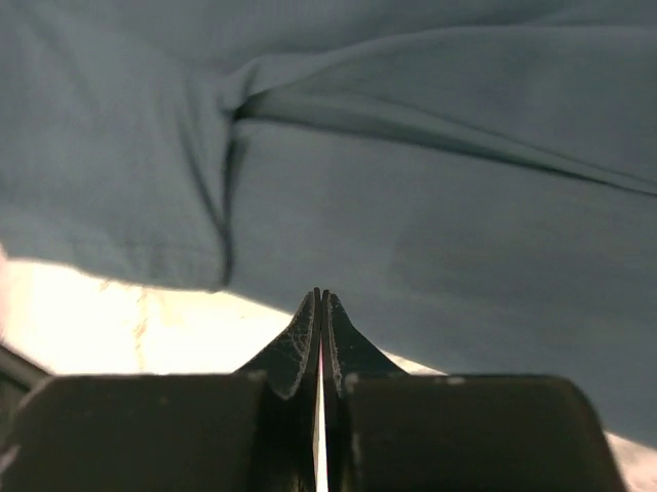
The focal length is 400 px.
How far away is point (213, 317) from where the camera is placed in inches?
9.65

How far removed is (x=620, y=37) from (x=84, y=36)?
26.4 cm

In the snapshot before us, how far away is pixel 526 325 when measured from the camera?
0.18 metres

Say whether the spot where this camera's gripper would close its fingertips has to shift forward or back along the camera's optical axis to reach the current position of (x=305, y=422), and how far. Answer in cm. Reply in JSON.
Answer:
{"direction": "back", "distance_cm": 9.8}

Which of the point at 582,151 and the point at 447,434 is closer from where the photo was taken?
the point at 447,434

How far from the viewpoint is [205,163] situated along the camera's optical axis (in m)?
0.22

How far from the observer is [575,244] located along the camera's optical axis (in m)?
0.17

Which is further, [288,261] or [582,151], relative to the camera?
[288,261]

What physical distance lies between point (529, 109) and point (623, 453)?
161mm

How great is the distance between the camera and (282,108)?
19.8cm

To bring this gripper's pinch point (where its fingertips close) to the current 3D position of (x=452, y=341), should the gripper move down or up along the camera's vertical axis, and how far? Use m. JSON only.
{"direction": "down", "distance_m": 0.026}

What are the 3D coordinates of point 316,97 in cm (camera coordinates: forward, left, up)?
(19.1, 0.5, 7.1)

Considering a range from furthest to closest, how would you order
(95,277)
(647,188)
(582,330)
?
1. (95,277)
2. (582,330)
3. (647,188)

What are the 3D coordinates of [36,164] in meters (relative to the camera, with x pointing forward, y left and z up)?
(0.266, 0.194, 0.055)

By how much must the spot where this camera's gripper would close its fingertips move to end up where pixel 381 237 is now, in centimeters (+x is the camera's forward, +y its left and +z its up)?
(4.7, -2.9, 2.5)

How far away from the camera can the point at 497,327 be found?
188 millimetres

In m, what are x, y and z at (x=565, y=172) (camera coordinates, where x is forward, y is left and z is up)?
(0.167, -0.100, 0.031)

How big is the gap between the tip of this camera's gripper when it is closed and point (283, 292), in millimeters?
78

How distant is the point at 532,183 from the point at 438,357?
0.09m

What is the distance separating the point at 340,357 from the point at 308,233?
12.7cm

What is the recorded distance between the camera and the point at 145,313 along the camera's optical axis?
264 millimetres

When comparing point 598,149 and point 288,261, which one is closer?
point 598,149

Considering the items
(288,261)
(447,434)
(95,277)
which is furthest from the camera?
(95,277)

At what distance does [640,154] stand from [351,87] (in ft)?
0.39

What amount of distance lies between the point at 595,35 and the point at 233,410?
18.5 cm

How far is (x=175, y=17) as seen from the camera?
20.6cm

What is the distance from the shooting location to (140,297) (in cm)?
26.2
